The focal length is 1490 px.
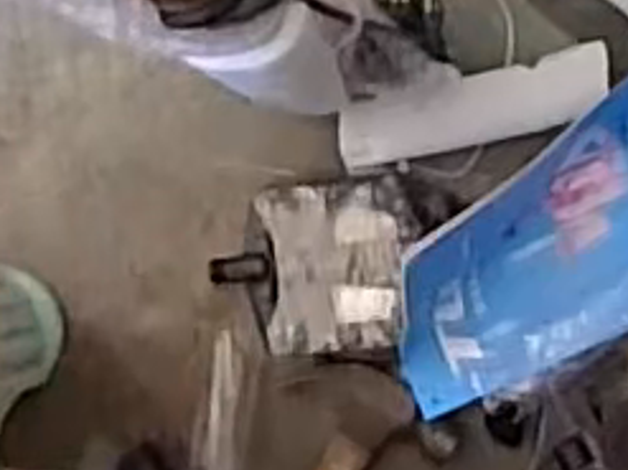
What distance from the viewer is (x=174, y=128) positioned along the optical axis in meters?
0.863

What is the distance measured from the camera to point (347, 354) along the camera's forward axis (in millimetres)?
812

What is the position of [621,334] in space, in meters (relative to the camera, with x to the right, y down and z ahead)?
(0.166, 0.053, 0.797)

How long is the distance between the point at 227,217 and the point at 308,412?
0.398ft

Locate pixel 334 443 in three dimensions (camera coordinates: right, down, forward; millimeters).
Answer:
(11, 116, 826)

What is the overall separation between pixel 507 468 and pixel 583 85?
214mm

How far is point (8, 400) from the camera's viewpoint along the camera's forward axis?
0.854 metres

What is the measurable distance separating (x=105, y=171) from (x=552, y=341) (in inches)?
11.03

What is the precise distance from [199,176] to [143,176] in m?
0.039

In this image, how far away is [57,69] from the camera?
0.884m

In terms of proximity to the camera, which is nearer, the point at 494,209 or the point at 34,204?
the point at 494,209

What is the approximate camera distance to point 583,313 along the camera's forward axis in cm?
80.7

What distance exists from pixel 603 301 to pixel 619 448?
8.2 cm

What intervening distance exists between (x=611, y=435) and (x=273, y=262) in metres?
0.207

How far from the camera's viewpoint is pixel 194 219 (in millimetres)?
859

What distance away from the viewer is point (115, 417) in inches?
34.70

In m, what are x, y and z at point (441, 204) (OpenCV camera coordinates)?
(0.071, -0.017, 0.823)

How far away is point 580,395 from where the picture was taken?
81.1cm

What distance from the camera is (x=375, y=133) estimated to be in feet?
2.641

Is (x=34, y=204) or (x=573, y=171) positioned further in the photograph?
(x=34, y=204)
